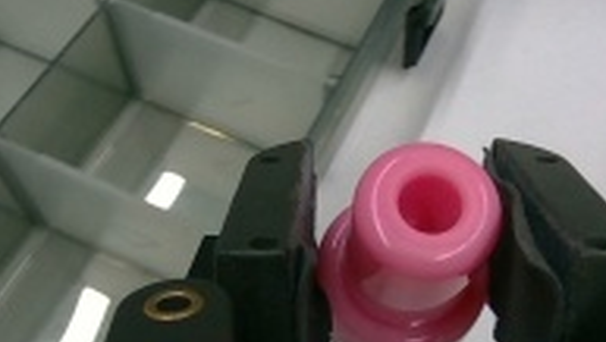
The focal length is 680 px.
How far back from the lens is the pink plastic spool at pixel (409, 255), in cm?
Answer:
8.4
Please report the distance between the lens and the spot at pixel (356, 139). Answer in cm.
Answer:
21.1
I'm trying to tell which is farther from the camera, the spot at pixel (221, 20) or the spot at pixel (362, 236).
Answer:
spot at pixel (221, 20)
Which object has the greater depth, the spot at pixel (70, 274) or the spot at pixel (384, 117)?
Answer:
spot at pixel (384, 117)
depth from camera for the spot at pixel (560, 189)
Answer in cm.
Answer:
8.9
